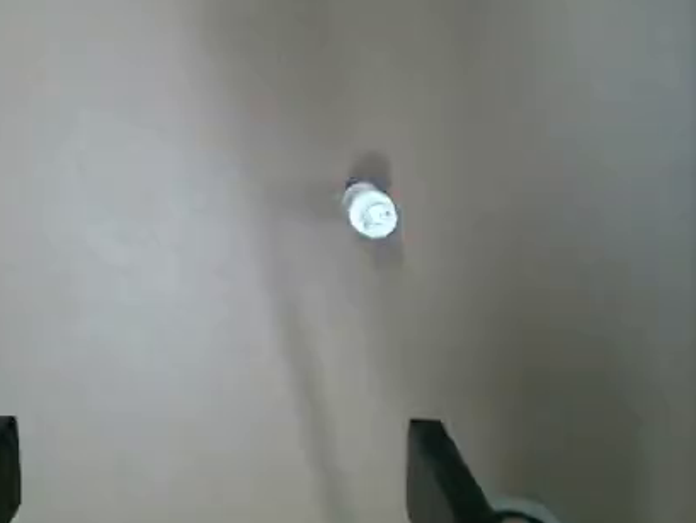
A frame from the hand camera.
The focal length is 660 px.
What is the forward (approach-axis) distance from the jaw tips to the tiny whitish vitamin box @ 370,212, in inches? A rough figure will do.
13 inches
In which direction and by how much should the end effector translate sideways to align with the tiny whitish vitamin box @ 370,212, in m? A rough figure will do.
Right: 0.09 meters
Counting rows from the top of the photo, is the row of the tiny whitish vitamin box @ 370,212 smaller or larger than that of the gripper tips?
Smaller
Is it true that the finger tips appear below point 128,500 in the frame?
No
